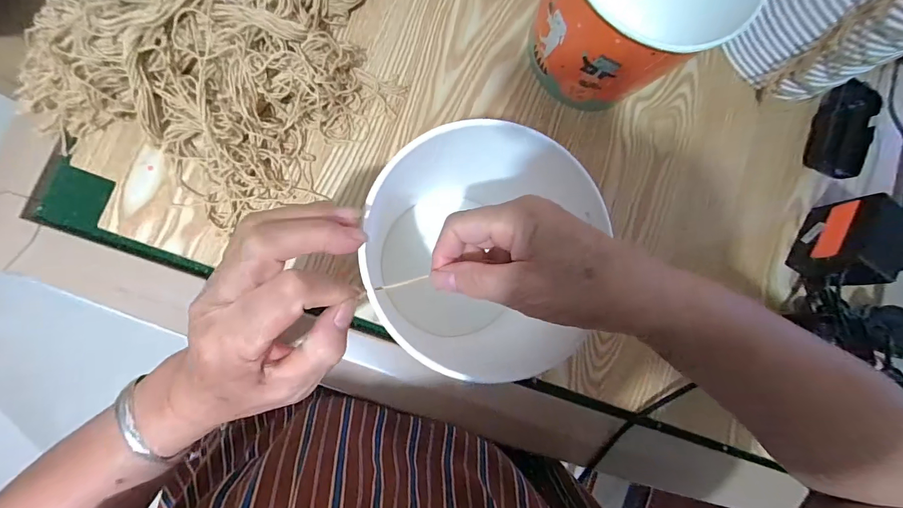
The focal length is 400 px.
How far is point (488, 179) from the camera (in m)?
0.241
